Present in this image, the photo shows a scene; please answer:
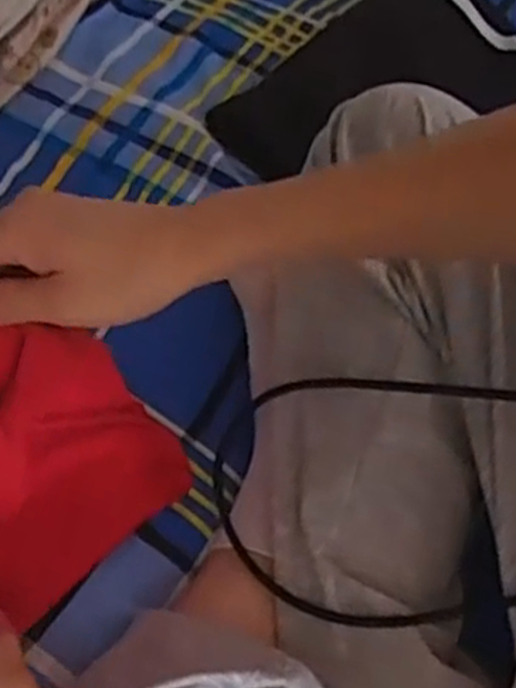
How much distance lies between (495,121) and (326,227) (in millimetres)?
84

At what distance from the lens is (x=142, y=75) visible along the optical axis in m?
0.78

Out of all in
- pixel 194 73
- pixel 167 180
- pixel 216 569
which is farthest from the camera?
pixel 194 73

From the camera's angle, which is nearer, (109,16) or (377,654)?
(377,654)

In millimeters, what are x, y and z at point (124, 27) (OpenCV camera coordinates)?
(-127, -299, 817)

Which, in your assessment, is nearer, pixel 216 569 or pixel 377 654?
pixel 377 654

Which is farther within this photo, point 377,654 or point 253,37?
point 253,37

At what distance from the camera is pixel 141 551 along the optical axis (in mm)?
563

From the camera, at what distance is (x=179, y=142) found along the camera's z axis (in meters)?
0.74

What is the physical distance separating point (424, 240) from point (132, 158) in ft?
1.28

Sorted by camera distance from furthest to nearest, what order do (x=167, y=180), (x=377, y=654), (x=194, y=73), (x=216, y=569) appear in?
(x=194, y=73) → (x=167, y=180) → (x=216, y=569) → (x=377, y=654)

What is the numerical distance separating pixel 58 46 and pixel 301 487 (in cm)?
48.0

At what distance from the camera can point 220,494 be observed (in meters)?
0.61

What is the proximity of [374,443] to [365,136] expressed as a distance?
190mm

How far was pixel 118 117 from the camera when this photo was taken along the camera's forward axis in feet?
2.47

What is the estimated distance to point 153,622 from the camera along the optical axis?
1.658 ft

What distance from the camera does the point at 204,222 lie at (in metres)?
0.40

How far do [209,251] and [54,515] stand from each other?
23.2 cm

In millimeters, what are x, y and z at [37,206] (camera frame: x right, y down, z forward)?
(-103, -64, 400)

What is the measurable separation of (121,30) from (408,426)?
1.645ft

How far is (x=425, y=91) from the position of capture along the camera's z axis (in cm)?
56.9

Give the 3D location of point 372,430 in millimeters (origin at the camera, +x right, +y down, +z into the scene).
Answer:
(64, 49, 515)

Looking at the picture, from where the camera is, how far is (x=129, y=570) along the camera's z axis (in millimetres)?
556
